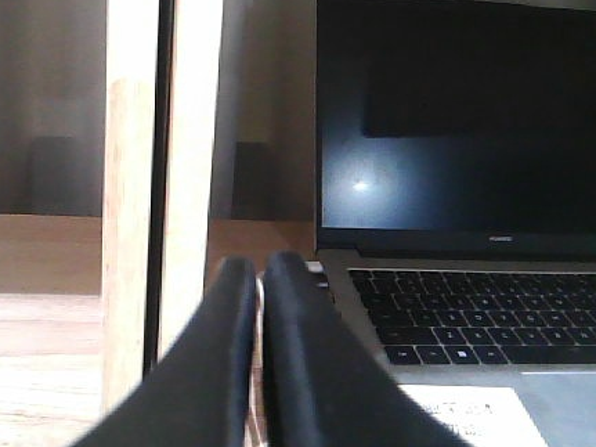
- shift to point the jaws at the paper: Right by 13.0 centimeters and down by 21.4 centimeters.
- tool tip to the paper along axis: 19.0 centimeters.
